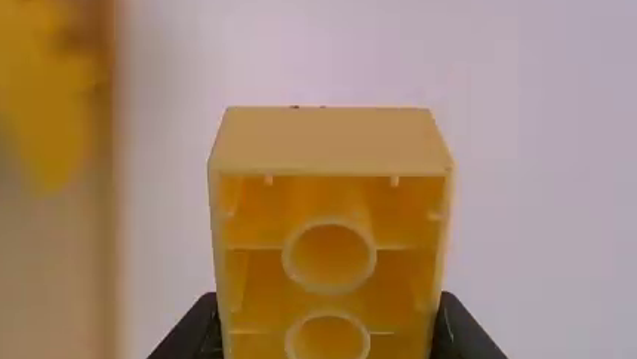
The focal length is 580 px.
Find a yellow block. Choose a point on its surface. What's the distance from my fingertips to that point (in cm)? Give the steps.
Where the fingertips would meet: at (320, 327), depth: about 9.5 cm
Yellow block: at (329, 295), depth: about 8.3 cm
Ahead = object depth - fingertip depth = 8.3 - 9.5 = -1.2 cm
Right of the fingertips: about 0.1 cm
Down from the fingertips: about -0.9 cm
Distance = sqrt(ahead^2 + right^2 + down^2) = sqrt((-1.2)^2 + 0.1^2 + (-0.9)^2) = 1.5 cm
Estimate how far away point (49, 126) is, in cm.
15.7
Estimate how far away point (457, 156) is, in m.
0.233
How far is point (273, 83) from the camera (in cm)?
19.7
